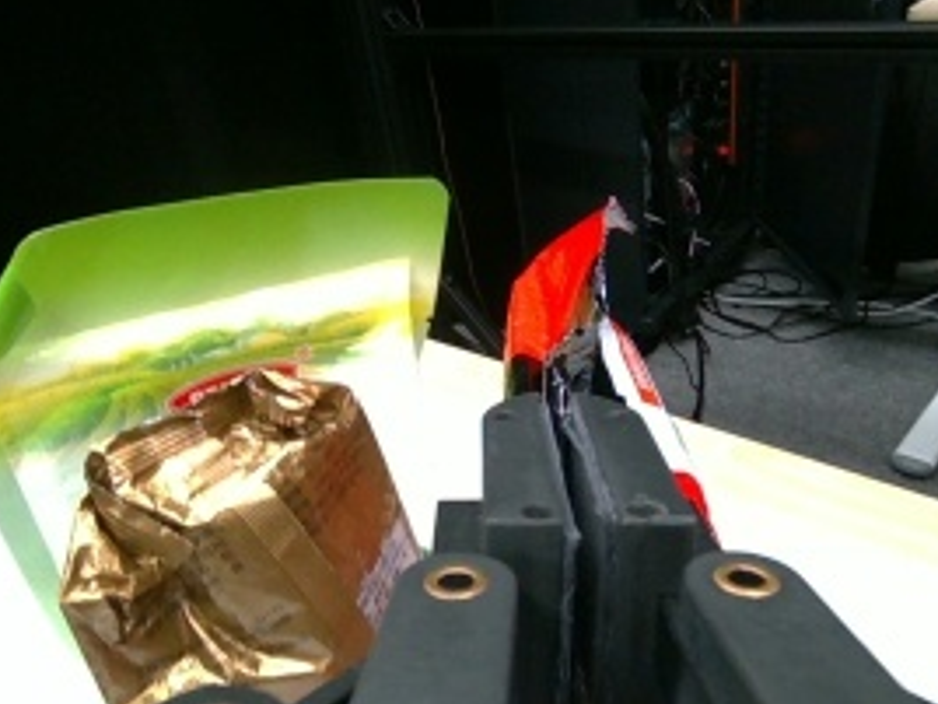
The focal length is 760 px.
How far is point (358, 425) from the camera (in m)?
0.190
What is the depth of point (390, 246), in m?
0.257
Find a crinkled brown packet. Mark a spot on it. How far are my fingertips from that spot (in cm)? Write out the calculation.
Where the fingertips would meet: at (552, 450), depth ≈ 11.2 cm
Crinkled brown packet: at (243, 548), depth ≈ 16.3 cm
Ahead = object depth - fingertip depth = 16.3 - 11.2 = 5.1 cm
Right of the fingertips ≈ -6.2 cm
Down from the fingertips ≈ 2.4 cm
Distance = sqrt(ahead^2 + right^2 + down^2) = sqrt(5.1^2 + (-6.2)^2 + 2.4^2) = 8.4 cm
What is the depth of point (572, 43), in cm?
111.6
